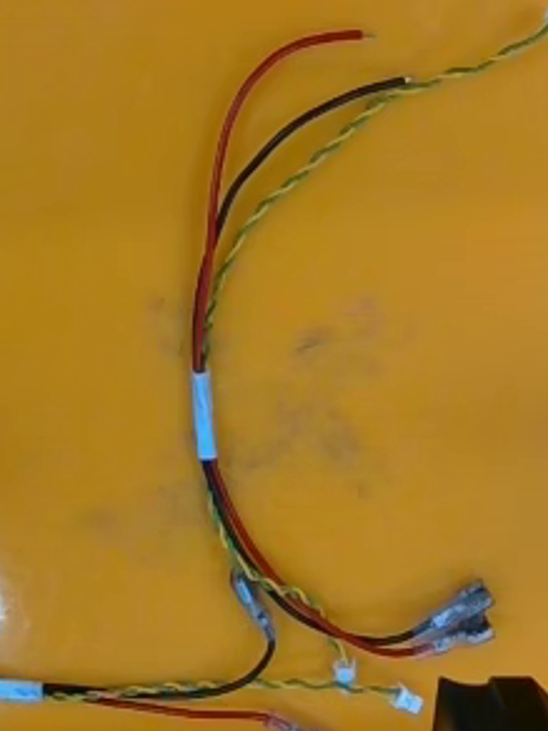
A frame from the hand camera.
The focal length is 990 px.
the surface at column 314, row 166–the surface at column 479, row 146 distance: 4 cm
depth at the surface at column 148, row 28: 21 cm
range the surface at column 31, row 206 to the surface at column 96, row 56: 4 cm
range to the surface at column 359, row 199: 23 cm
